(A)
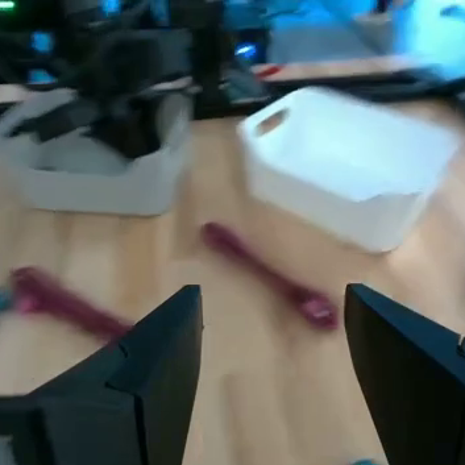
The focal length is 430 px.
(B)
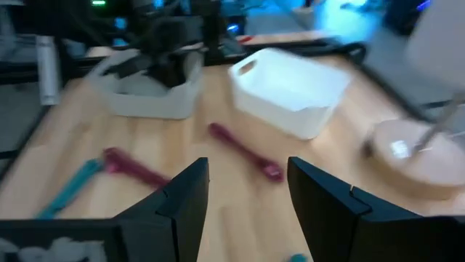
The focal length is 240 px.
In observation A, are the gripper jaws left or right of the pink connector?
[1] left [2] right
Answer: 2
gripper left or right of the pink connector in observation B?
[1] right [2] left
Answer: 1
